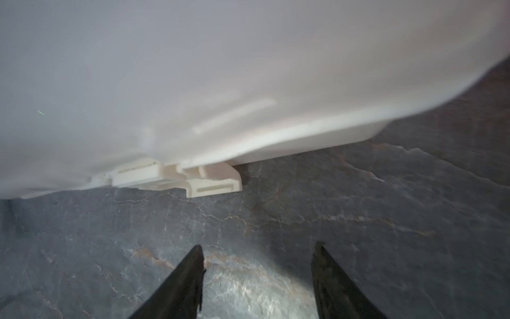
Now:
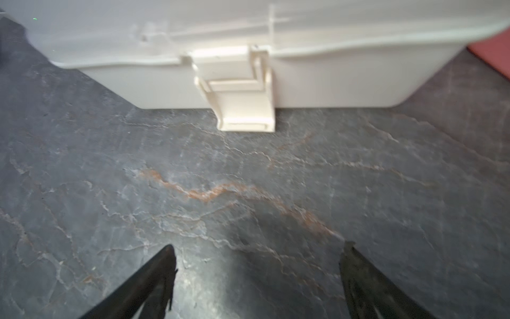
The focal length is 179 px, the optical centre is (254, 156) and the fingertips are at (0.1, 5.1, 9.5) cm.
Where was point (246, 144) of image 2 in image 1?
[221, 208]
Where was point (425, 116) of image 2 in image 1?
[414, 140]
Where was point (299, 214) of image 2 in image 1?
[284, 284]
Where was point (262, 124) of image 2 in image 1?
[228, 185]
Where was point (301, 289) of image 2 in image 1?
out of view
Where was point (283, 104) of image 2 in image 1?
[244, 161]
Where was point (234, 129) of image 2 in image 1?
[204, 195]
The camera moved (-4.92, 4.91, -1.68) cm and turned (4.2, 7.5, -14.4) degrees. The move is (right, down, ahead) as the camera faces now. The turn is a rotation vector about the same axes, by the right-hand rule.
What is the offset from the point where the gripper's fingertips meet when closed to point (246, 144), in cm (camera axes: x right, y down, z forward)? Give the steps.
Same point in image 1: (221, 208)
Lens distortion: small
Without the rotation = (221, 208) rotated by (-4.2, -7.5, 14.4) degrees = (181, 211)
Shift in y = 211 − 144 = 67 px
Pixels from centre = 211 − 156 = 55 px
Depth = (focal length × move down − pixels from centre × move ahead) ÷ shift = (179 × 4.91 − 55 × (-1.68)) ÷ 67 = (878.89 − (-92.4)) ÷ 67 = 971.29 ÷ 67 = 14.5 cm
Right of the camera = (x − centre x) × depth ÷ focal length = (246 − 254) × 14.5 ÷ 179 = -0.6 cm
Down from the camera = (y − centre y) × depth ÷ focal length = (144 − 156) × 14.5 ÷ 179 = -1.0 cm
Offset = (right, down, depth) − fingertips = (-0.6, -1.0, 14.5) − (0.1, 5.1, 9.5) = (-0.7, -6.1, 5.0) cm
Would closing now pinch that exact spot? no
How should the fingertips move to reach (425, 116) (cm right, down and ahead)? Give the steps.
Same point in image 1: (414, 140)
Lens distortion: small
Without the rotation = (414, 140) rotated by (-4.2, -7.5, 14.4) degrees = (374, 188)
Shift in y = 188 − 116 = 72 px
Pixels from centre = 188 − 156 = 32 px
Depth = (focal length × move down − pixels from centre × move ahead) ÷ shift = (179 × 4.91 − 32 × (-1.68)) ÷ 72 = (878.89 − (-53.76)) ÷ 72 = 932.65 ÷ 72 = 13.0 cm
Right of the camera ≈ 12.4 cm
Down from the camera ≈ -2.7 cm
Offset = (right, down, depth) − fingertips = (12.4, -2.7, 13.0) − (0.1, 5.1, 9.5) = (12.3, -7.8, 3.5) cm
Would closing now pinch that exact spot? no
